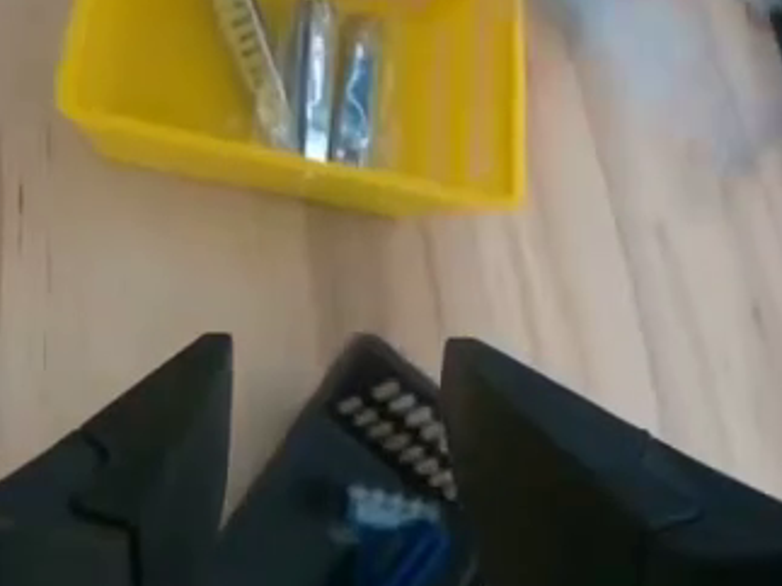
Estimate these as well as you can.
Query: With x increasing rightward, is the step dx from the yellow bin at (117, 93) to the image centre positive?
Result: yes
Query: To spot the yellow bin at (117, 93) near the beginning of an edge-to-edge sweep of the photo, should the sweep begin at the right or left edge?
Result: left
